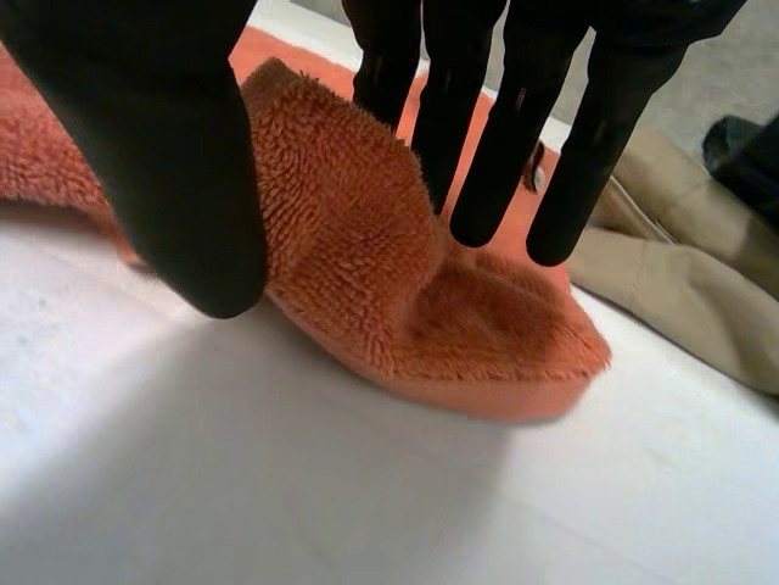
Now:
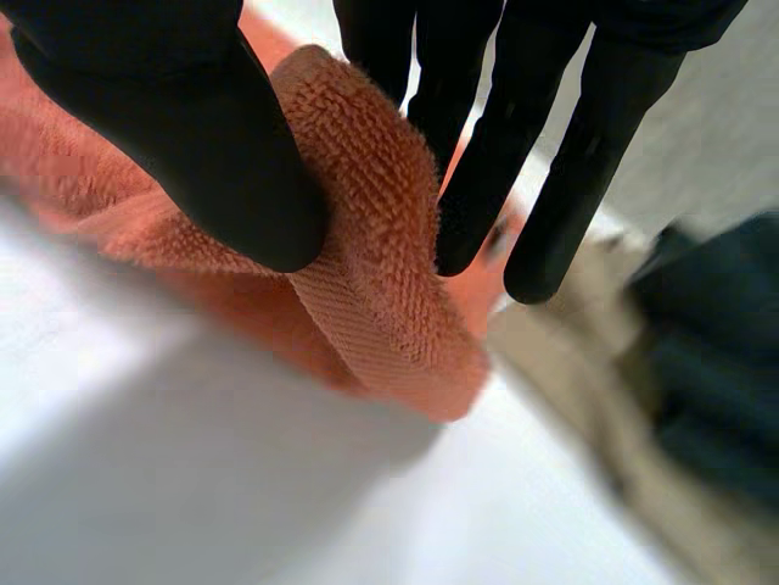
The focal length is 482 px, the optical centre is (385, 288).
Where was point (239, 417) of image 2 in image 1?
[314, 403]
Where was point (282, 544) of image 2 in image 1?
[425, 560]
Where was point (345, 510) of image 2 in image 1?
[488, 496]
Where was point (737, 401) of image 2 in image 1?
out of view
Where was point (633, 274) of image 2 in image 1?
[713, 166]
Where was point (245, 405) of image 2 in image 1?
[317, 387]
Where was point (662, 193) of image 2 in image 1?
[675, 119]
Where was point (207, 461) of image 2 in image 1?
[288, 466]
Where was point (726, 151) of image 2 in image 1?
[734, 57]
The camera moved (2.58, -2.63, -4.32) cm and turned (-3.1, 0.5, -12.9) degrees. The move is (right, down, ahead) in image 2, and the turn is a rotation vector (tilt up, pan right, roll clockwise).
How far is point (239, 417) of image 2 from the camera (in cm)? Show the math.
Match in image 1: (314, 403)
Lens distortion: small
Without the rotation = (314, 403) rotated by (3.1, -0.5, 12.9) degrees = (290, 357)
Parallax in y = 357 - 417 = -60 px
Pixels from centre = 357 - 288 = 69 px
Depth = (focal length × move down - pixels from centre × move ahead) / parallax = (482 × (-2.63) - 69 × (-4.32)) / (-60) = (-1267.66 - (-298.08)) / (-60) = -969.58 / (-60) = 16.2 cm
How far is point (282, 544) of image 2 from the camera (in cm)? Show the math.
Match in image 1: (425, 560)
Lens distortion: small
Without the rotation = (425, 560) rotated by (3.1, -0.5, 12.9) degrees = (363, 528)
Parallax in x = 363 - 282 = 81 px
Pixels from centre = 363 - 385 = -22 px
Depth = (focal length × move right - pixels from centre × move ahead) / parallax = (482 × 2.58 - (-22) × (-4.32)) / 81 = (1243.56 - 95.04) / 81 = 1148.52 / 81 = 14.2 cm
